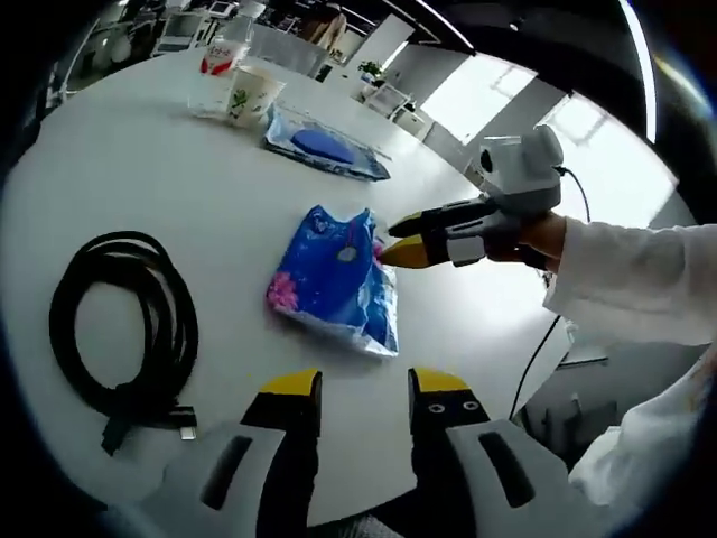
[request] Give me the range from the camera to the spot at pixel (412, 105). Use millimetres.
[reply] 2905 mm
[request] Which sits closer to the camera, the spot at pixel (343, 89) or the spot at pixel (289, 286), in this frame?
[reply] The spot at pixel (289, 286)
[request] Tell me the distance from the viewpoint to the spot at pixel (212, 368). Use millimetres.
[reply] 104 mm
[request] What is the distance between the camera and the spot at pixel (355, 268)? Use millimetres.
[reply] 190 mm
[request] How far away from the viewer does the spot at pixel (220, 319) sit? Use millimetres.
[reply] 123 mm
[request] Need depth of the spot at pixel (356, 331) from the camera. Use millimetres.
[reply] 144 mm
